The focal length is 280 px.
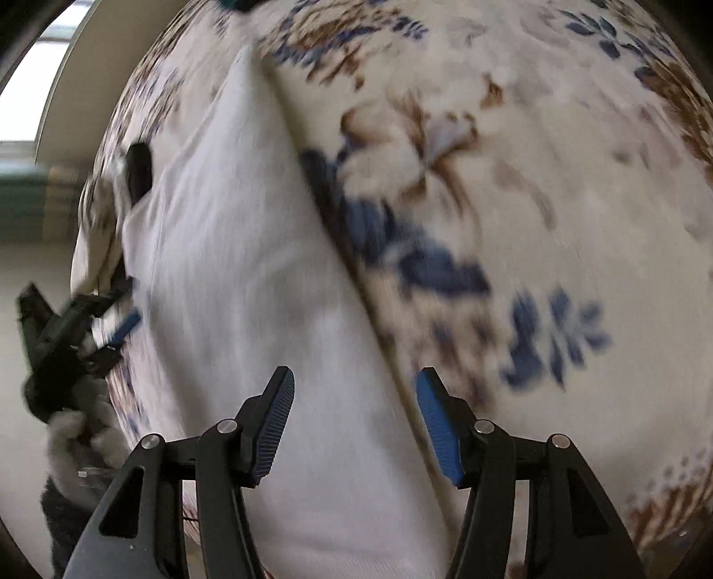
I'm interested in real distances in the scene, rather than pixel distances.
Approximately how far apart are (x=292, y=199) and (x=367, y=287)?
3.56 inches

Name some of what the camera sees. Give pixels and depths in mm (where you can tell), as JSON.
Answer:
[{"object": "grey sleeve", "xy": [245, 267]}, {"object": "bedspread", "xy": [535, 178], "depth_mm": 138}]

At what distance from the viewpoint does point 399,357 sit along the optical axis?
190mm

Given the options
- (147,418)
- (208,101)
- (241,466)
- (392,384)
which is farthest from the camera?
(147,418)

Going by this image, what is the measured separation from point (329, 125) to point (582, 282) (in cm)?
23.6

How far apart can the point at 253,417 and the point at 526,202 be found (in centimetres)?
18.6

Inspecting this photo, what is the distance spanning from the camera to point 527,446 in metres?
0.066

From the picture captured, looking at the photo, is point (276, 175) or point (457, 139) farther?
point (276, 175)

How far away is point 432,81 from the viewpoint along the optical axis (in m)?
0.162

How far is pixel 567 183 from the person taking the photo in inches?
5.04

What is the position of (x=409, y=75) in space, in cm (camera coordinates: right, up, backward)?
(4.5, 18.9, -17.1)

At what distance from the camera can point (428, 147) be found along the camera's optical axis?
0.171 m

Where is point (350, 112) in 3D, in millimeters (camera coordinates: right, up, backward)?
(-5, 163, -201)

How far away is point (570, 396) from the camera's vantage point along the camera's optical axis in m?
0.133

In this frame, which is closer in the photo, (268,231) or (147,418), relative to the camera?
(268,231)

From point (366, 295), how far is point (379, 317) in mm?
19

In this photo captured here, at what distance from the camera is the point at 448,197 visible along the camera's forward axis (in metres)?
0.168

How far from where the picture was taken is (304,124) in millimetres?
223
